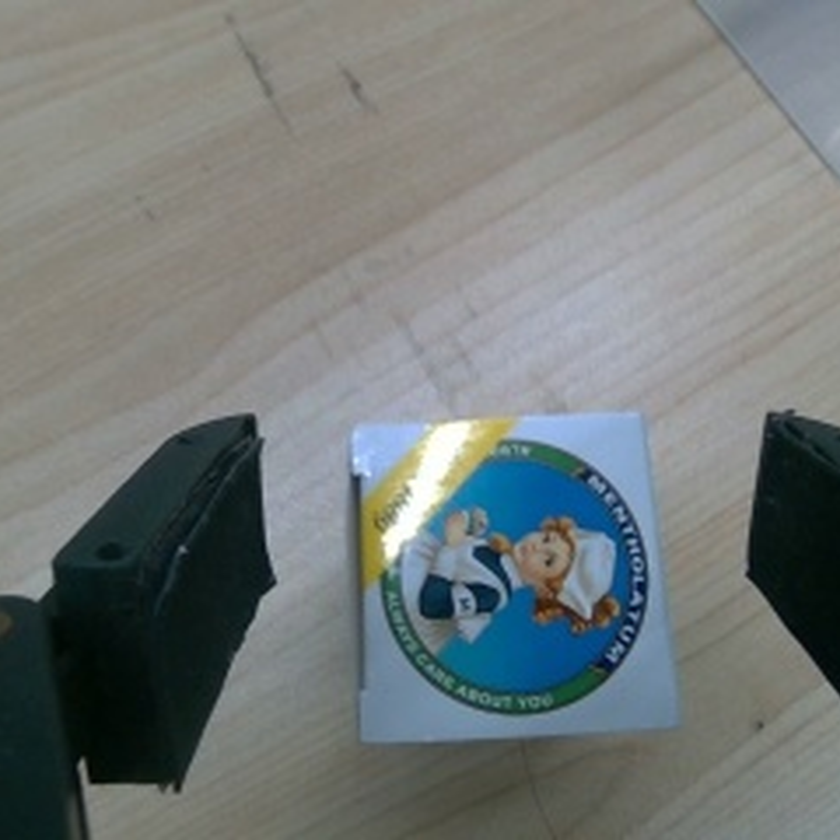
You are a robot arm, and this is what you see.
How wide should I open the fingers to get around the small box?

4.1cm.

